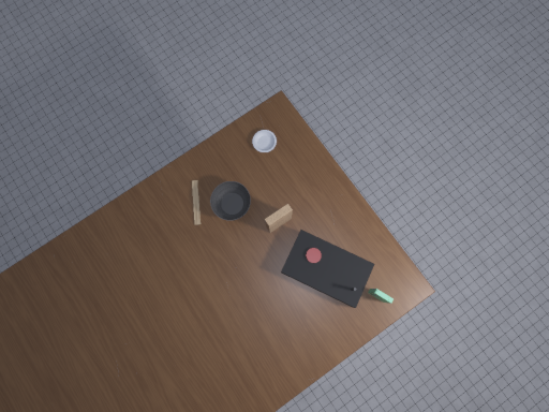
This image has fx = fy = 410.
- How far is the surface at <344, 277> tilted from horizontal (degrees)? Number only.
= 0
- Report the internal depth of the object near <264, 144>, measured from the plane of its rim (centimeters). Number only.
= 1.2
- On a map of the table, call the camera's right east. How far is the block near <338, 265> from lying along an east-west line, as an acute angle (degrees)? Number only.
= 26
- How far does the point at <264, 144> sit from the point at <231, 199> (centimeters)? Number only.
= 18.4
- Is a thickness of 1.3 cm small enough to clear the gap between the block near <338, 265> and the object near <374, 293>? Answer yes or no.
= yes
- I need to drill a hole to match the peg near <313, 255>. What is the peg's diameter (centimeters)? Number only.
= 3.8
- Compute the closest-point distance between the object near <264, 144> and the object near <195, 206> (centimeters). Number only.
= 18.3
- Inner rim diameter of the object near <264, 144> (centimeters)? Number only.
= 5.8
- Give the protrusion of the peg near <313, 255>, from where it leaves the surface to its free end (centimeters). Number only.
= 0.8
